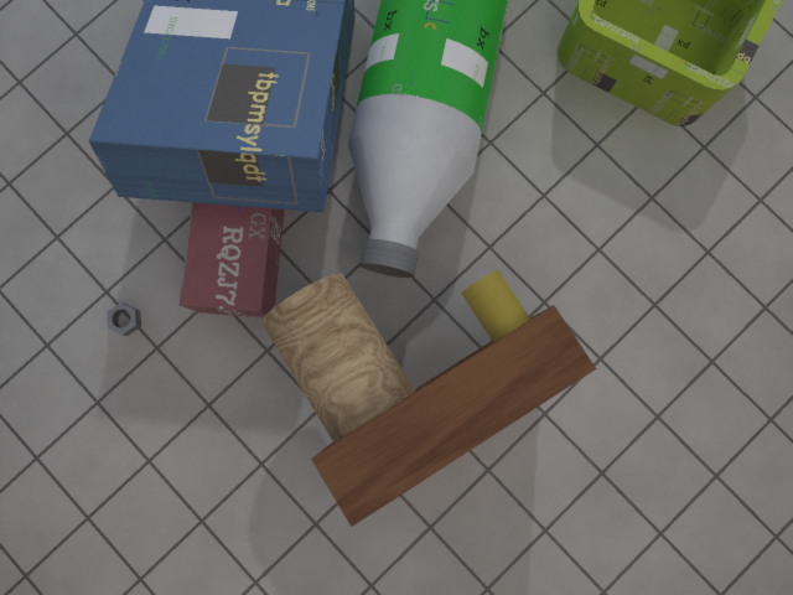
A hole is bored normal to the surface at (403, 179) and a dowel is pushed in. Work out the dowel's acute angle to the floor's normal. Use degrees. 28
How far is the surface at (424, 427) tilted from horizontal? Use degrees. 0
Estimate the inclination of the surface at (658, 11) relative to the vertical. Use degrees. 90
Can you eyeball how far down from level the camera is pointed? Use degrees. 82
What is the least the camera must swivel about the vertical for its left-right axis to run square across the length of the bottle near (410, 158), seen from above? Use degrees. 15
